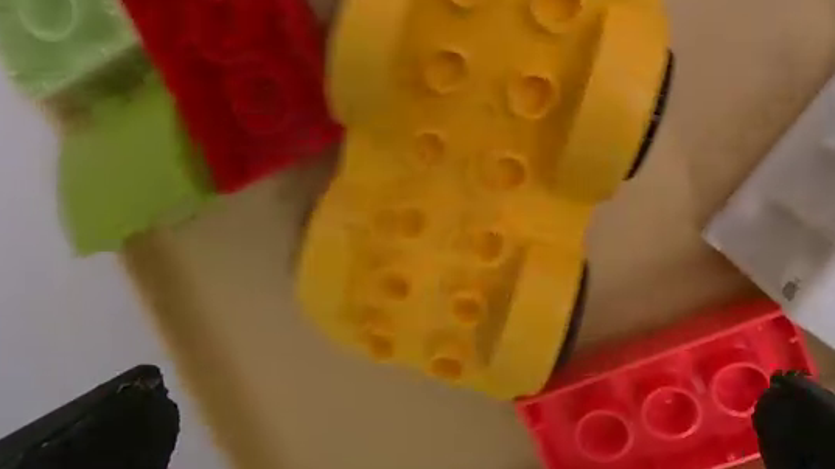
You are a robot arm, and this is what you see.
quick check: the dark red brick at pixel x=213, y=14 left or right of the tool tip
Should be left.
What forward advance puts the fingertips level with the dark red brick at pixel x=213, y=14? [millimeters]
Something like 61 millimeters.
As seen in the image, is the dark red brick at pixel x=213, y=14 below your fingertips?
No.
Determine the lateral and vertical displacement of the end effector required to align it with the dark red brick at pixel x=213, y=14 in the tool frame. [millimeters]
It's 53 millimeters left and 48 millimeters up in the gripper's frame.
